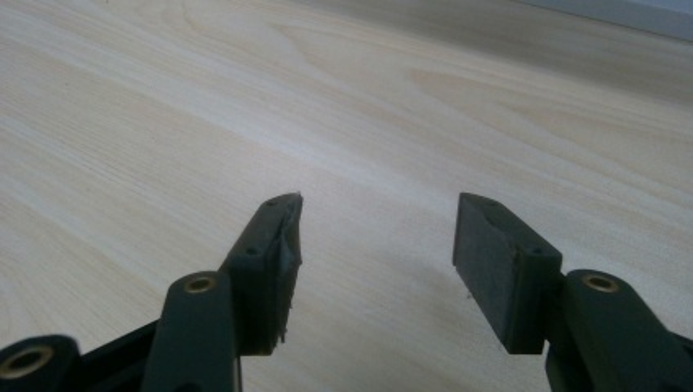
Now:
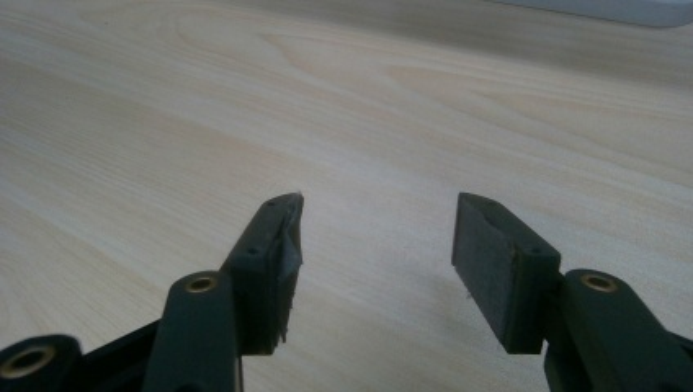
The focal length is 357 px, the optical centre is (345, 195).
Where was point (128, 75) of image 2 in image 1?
[132, 63]
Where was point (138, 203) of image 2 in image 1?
[144, 205]
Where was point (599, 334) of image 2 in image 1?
on the gripper
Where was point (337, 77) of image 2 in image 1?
[356, 78]
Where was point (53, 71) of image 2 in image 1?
[50, 53]
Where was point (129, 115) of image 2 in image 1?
[134, 107]
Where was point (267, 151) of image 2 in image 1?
[280, 156]
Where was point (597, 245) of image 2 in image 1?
[625, 279]
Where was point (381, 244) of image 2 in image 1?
[400, 264]
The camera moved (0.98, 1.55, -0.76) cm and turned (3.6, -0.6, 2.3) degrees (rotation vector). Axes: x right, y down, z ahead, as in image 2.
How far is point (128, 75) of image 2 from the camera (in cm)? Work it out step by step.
Same point in image 1: (132, 63)
Lens distortion: small
With the camera's turn undone = (132, 63) rotated by (-3.6, 0.6, -2.3) degrees = (137, 97)
Parallax in y = 97 − 75 = 22 px
Pixels from centre = 97 − 195 = -98 px
Depth = (focal length × move down − pixels from centre × move ahead) / parallax = (357 × 1.55 − (-98) × (-0.76)) / 22 = (553.35 − 74.48) / 22 = 478.87 / 22 = 21.8 cm
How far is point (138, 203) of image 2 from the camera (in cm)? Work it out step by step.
Same point in image 1: (144, 205)
Lens distortion: small
With the camera's turn undone = (144, 205) rotated by (-3.6, 0.6, -2.3) degrees = (149, 235)
Parallax in y = 235 − 203 = 32 px
Pixels from centre = 235 − 195 = 40 px
Depth = (focal length × move down − pixels from centre × move ahead) / parallax = (357 × 1.55 − 40 × (-0.76)) / 32 = (553.35 − (-30.4)) / 32 = 583.75 / 32 = 18.2 cm
